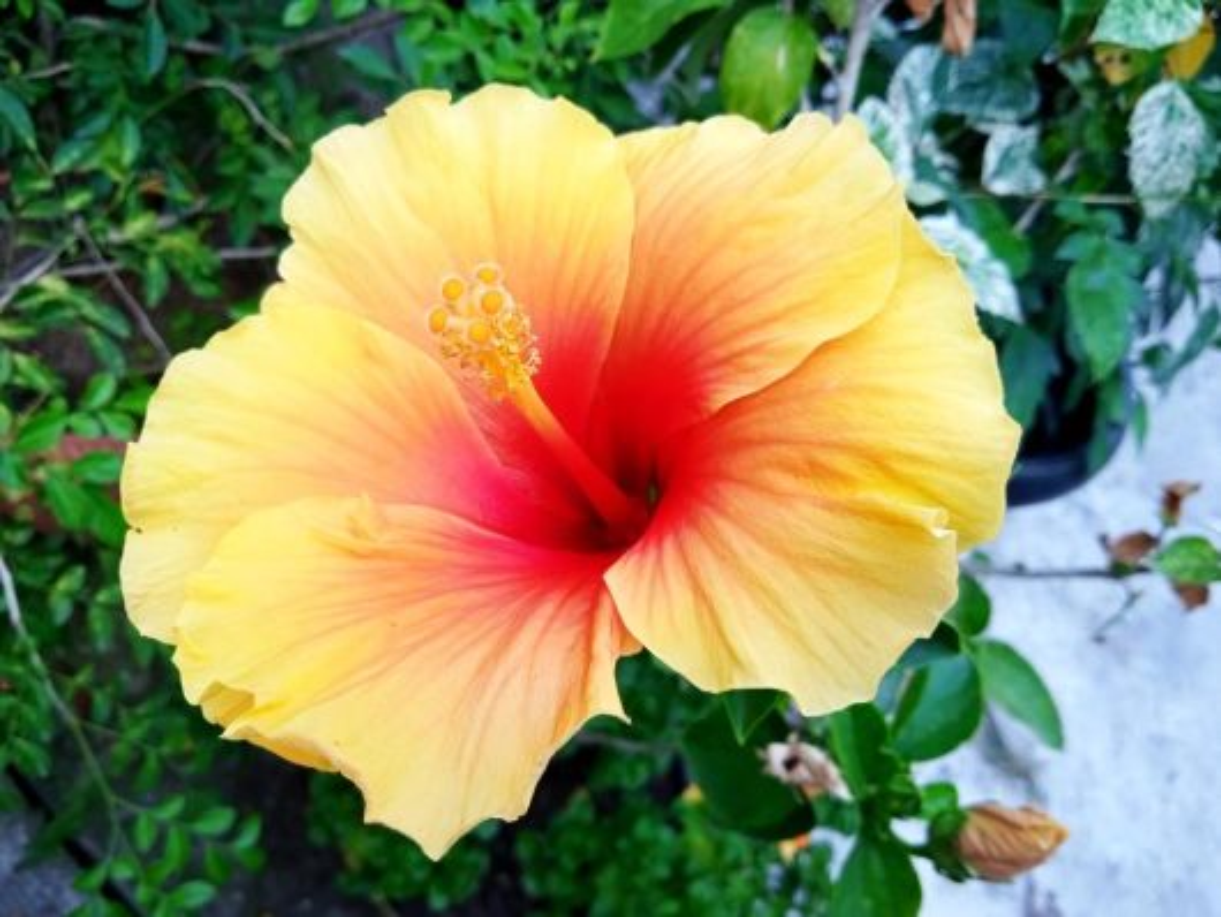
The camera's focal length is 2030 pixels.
| the hibiscus flower observed depth | 38 centimeters. |
| width across the hibiscus flower | 15 centimeters. |
| the large yellow petal at (828,505) depth from viewpoint | 33 centimeters. |
